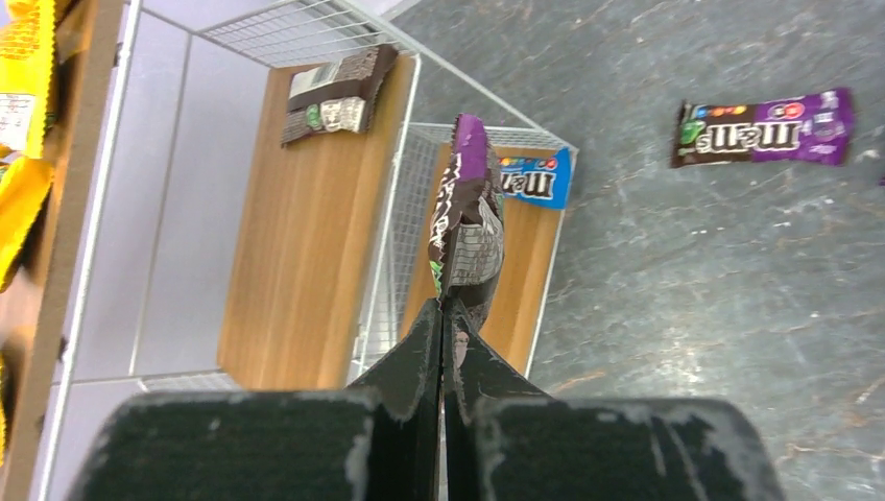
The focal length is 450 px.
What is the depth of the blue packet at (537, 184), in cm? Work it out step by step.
Actual size ≈ 5.1 cm
Endpoints: (534, 158), (540, 206)
Size in the image = √((540 - 534)² + (206 - 158)²) = 48 px
Depth = focal length × actual size / size in the image = 450 × 5.1 / 48 = 47.8 cm
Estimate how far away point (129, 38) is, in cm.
18.4
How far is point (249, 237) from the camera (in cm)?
41.1
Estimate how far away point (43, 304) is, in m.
0.181
